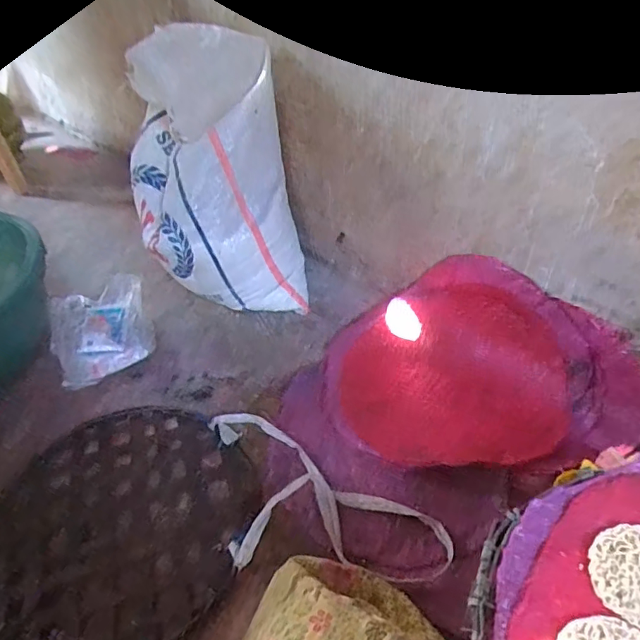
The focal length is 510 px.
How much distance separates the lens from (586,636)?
1.198 ft

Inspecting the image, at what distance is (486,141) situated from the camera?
0.687 m

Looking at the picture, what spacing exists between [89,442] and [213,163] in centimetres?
47.2

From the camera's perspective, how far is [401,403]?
77.6 cm

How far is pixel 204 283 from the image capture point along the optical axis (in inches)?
36.56

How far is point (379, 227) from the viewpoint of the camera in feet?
3.006

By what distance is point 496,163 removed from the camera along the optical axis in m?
0.695

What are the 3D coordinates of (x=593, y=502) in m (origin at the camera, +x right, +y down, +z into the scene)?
(0.239, 0.159, 0.444)

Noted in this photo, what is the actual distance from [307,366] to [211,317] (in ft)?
0.790

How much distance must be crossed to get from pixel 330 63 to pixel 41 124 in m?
1.295

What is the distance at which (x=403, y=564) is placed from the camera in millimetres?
625

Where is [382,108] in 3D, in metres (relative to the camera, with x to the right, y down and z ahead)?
(0.094, -0.320, 0.771)

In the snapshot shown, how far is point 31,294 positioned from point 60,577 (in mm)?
436

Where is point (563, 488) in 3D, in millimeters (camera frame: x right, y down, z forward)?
(218, 151, 456)

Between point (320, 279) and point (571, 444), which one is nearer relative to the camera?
point (571, 444)

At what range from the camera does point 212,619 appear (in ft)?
1.963

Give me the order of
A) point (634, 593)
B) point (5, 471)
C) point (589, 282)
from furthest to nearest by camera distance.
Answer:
point (5, 471), point (589, 282), point (634, 593)

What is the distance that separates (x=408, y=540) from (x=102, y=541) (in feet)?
1.305

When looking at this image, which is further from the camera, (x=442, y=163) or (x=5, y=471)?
(x=5, y=471)

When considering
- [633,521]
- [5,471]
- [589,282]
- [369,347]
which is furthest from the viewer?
[5,471]

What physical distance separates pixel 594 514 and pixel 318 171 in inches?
28.21

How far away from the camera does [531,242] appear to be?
28.35 inches

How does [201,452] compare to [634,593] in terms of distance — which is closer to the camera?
[634,593]
